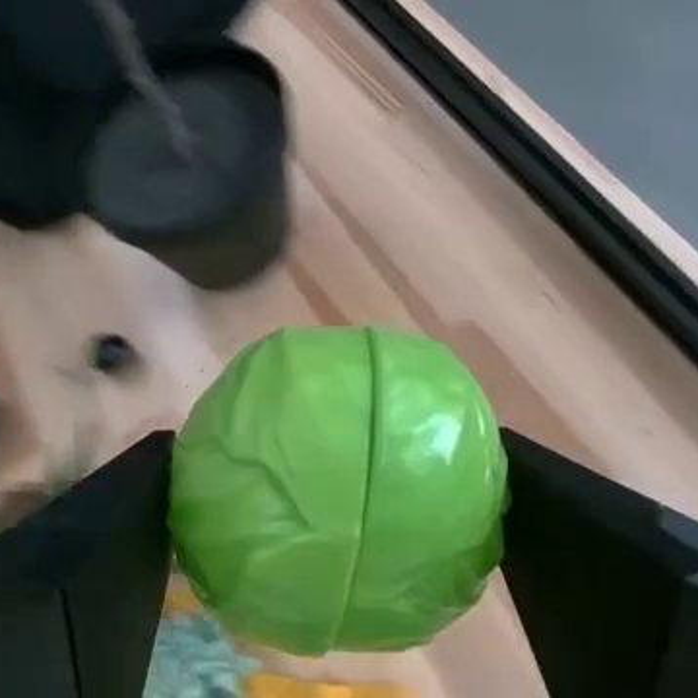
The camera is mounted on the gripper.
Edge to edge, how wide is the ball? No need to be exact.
approx. 0.05 metres

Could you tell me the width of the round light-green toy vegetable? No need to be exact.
approx. 0.05 metres

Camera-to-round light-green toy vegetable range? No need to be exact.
approx. 0.08 metres

